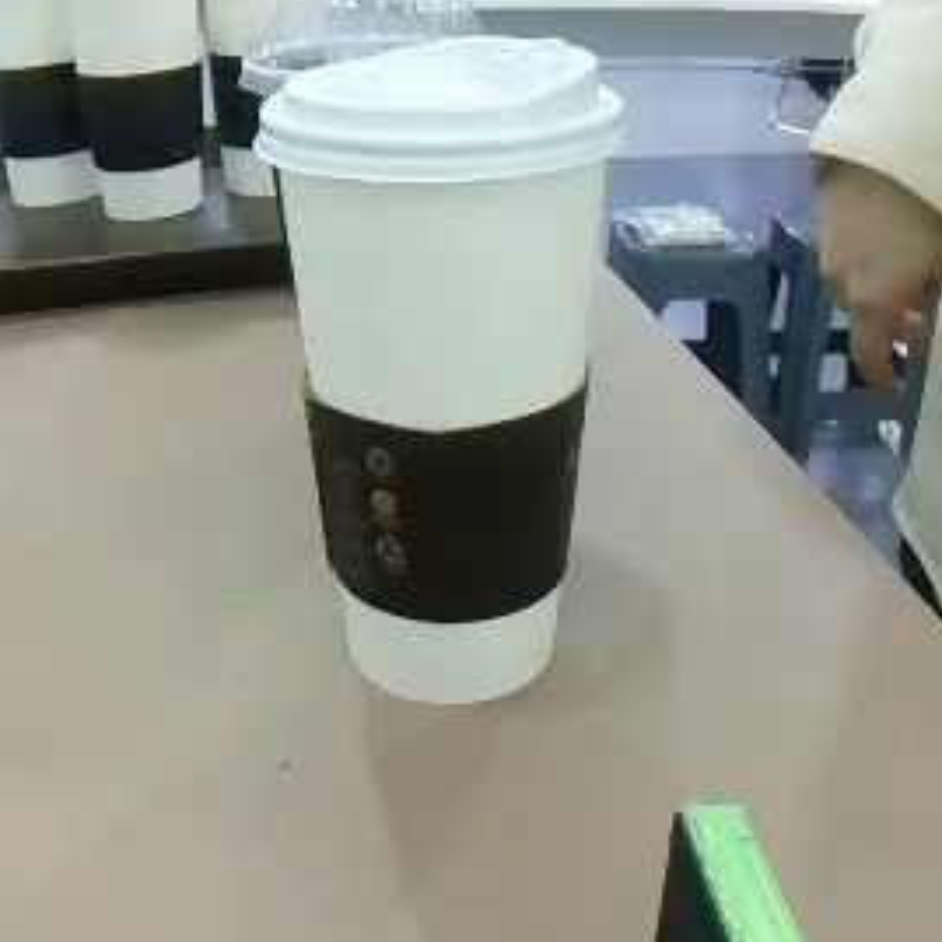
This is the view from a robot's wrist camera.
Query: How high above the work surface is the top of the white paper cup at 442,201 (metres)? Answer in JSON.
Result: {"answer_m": 0.168}
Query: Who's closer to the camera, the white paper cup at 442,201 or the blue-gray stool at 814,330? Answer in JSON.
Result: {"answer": "white paper cup"}
